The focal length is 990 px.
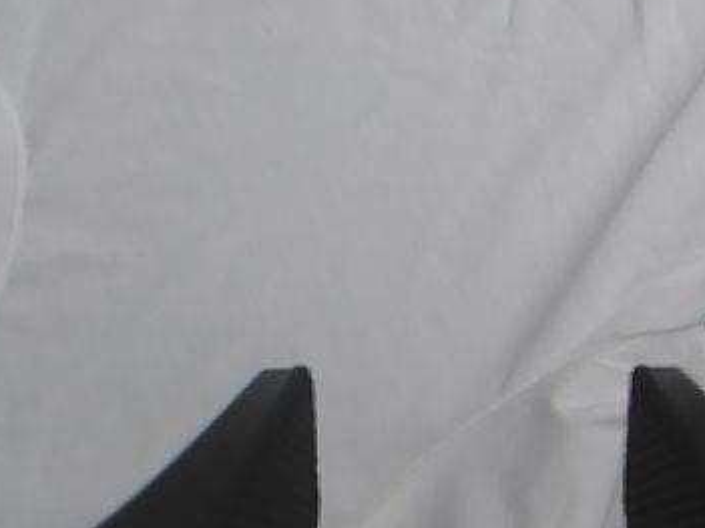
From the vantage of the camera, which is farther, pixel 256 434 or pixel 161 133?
pixel 161 133

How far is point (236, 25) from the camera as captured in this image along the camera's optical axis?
1.296 feet

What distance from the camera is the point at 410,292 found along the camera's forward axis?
34.6cm

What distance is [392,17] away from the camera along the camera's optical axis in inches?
14.69

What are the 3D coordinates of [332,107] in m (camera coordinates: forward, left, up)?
(0.373, 0.008, 0.059)

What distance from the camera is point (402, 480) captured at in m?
0.333

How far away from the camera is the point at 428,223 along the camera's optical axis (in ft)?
1.148

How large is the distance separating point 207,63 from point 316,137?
59 millimetres

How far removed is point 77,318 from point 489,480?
0.167m

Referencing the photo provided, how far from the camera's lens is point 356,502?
336 millimetres

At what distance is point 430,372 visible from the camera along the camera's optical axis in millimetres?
338

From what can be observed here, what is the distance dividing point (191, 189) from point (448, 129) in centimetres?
10.2

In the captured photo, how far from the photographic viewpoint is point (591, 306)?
0.324 meters

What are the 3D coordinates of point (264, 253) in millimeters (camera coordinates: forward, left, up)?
(368, 32, 4)

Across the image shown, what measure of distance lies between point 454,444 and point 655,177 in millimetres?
111

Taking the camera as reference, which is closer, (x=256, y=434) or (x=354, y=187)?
(x=256, y=434)

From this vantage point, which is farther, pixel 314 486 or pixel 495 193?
pixel 495 193

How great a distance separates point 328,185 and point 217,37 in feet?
0.269

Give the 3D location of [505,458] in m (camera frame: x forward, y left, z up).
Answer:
(0.323, -0.049, -0.063)

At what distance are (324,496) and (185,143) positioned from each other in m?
0.144

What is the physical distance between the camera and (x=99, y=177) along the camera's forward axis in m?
0.398
